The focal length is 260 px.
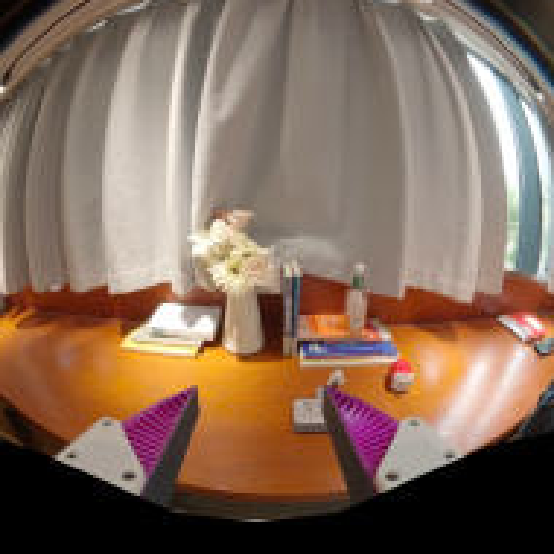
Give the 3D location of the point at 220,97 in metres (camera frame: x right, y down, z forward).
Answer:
(-0.136, -0.472, 0.530)

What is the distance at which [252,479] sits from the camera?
33.3cm

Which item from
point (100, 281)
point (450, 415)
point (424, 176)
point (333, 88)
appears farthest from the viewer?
point (100, 281)

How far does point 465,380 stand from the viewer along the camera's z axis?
1.735 ft

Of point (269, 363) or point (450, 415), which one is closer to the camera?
point (450, 415)

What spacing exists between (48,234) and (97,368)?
0.62 meters

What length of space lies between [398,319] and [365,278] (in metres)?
0.25

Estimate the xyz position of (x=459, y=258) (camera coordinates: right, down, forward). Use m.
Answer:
(0.590, -0.070, 0.661)

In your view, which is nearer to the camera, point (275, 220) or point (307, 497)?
point (307, 497)

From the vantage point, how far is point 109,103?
519mm

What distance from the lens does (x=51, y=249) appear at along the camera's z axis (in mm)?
731

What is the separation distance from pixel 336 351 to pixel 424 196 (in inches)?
22.87

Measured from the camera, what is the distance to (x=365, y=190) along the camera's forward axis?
710 millimetres

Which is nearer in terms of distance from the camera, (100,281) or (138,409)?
(138,409)

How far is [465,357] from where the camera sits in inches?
24.85

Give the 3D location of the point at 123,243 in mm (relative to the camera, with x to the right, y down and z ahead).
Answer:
(-465, -110, 677)

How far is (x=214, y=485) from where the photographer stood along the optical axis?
1.024 feet

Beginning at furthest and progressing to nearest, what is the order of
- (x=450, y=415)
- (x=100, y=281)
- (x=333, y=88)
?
(x=100, y=281) → (x=333, y=88) → (x=450, y=415)

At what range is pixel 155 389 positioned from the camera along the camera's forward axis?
54.5 cm

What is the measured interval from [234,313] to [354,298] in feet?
1.11

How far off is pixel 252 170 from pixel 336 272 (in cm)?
41.0

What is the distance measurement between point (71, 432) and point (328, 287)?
855 millimetres

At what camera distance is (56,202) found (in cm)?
69.9
